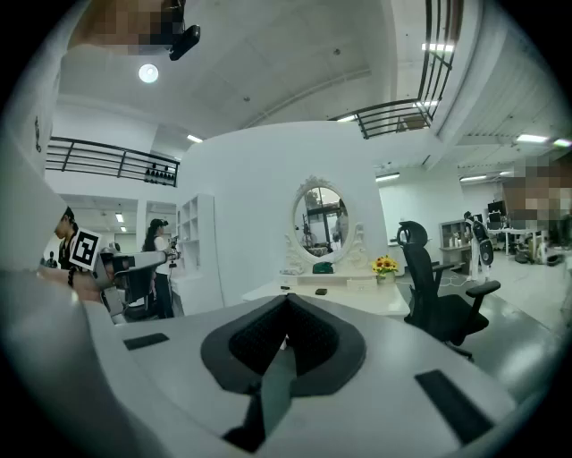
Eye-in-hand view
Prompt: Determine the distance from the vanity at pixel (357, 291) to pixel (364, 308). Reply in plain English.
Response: Around 18.3 cm.

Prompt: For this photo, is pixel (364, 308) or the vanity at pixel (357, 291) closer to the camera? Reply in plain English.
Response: Pixel (364, 308) is nearer the lens.

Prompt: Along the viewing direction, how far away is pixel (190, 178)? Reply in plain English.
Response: Its depth is about 227.3 cm.

